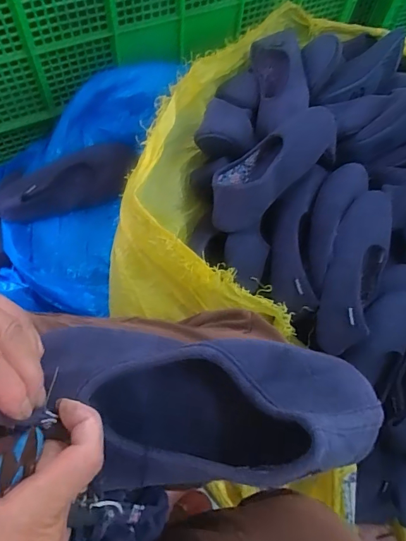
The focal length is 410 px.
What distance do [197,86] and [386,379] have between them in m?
0.57

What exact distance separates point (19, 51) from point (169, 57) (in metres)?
0.34

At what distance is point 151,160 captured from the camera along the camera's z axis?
565 mm

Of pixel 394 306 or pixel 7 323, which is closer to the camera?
pixel 7 323

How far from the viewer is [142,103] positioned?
773 millimetres

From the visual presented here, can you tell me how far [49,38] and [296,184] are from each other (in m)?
0.53

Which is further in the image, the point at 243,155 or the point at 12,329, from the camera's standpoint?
the point at 243,155

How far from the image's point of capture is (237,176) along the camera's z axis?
0.67m

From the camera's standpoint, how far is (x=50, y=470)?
0.21 meters

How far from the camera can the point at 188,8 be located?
0.78m

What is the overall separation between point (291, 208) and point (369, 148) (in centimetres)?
20.7

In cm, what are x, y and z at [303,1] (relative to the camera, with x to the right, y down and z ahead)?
(23.8, -63.4, 90.5)

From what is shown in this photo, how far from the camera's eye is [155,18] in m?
0.77

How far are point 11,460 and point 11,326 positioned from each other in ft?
0.23

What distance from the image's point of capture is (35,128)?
0.86 m

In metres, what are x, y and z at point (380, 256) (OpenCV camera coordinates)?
(0.281, -0.025, 0.646)

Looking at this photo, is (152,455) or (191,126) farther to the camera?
(191,126)

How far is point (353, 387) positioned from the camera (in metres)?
0.26

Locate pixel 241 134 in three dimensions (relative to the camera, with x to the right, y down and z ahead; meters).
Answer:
(0.062, -0.217, 0.632)

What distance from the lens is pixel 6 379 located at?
0.765ft

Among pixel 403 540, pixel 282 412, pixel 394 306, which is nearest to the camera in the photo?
pixel 282 412

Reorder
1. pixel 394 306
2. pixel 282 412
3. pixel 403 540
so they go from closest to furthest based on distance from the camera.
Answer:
pixel 282 412 < pixel 394 306 < pixel 403 540

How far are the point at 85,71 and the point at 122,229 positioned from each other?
437 mm
